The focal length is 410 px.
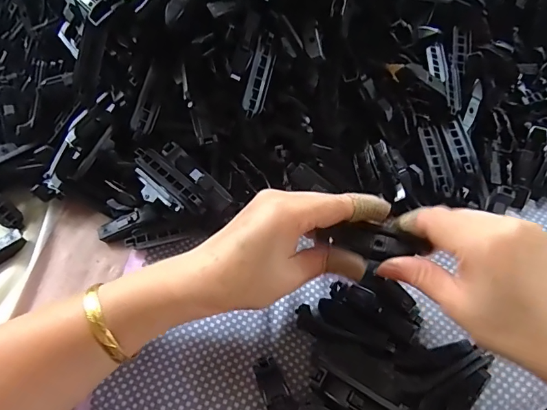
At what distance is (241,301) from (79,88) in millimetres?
226

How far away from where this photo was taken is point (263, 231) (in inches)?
9.31

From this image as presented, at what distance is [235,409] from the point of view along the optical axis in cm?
27.1

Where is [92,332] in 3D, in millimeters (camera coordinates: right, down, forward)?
(-109, 77, 247)

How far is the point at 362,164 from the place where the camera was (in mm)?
339

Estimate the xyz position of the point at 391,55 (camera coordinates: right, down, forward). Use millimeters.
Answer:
(104, -131, 356)

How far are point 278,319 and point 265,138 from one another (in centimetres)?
15.1

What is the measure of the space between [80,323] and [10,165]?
19.3cm

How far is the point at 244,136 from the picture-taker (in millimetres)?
351

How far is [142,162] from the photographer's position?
13.27 inches

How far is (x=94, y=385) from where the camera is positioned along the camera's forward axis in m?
0.267

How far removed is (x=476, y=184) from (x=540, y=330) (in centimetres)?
16.4

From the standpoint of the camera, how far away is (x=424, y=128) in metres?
0.355

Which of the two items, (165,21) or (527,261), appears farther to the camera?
(165,21)

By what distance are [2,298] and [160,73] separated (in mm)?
218

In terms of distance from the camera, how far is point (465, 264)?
0.712 feet

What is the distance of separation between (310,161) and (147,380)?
0.675ft

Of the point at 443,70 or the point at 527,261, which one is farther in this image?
the point at 443,70

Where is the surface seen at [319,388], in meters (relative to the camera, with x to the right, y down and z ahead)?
(0.029, 0.117, 0.259)

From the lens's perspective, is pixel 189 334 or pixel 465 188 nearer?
pixel 189 334

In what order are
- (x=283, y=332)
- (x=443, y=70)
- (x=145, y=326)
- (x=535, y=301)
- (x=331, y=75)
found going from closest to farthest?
(x=535, y=301) → (x=145, y=326) → (x=283, y=332) → (x=331, y=75) → (x=443, y=70)

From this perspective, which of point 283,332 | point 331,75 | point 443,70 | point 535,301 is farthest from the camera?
point 443,70

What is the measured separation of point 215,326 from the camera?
0.302 metres
